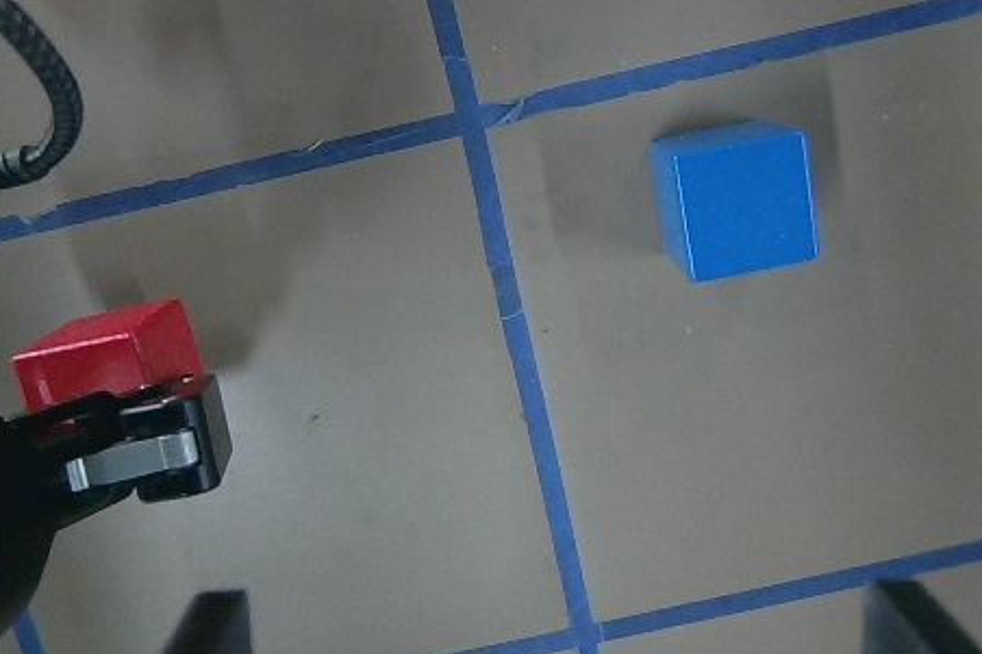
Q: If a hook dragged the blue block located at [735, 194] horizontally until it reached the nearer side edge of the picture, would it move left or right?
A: Right
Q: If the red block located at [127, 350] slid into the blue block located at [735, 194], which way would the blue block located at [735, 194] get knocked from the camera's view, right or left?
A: Right
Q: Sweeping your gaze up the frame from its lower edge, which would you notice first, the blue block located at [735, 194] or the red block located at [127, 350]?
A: The red block
